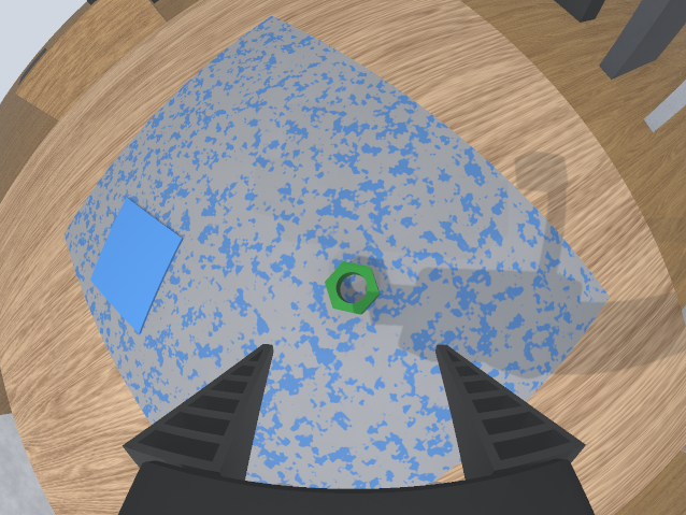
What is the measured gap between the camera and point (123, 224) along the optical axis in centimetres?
26.4

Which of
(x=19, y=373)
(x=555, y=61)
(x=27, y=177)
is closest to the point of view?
(x=19, y=373)

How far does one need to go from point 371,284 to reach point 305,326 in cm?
5.9

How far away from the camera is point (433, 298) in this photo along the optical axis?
0.210 m

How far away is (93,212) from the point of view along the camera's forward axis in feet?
0.919

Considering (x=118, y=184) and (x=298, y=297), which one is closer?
(x=298, y=297)

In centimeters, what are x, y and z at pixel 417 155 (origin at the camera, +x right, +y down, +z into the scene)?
(5.8, -7.9, 22.9)

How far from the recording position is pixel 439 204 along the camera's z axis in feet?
0.722

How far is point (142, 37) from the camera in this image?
113.2 cm

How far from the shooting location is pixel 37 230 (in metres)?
0.304

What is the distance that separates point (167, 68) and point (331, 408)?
1.379 ft

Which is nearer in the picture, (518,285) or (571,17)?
(518,285)

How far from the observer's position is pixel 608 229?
0.635 feet

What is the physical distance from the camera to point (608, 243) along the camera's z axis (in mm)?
192

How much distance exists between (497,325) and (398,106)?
19.0cm

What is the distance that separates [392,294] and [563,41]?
4.992 ft

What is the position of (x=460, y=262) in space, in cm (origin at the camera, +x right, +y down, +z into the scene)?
(8.4, 0.4, 21.1)
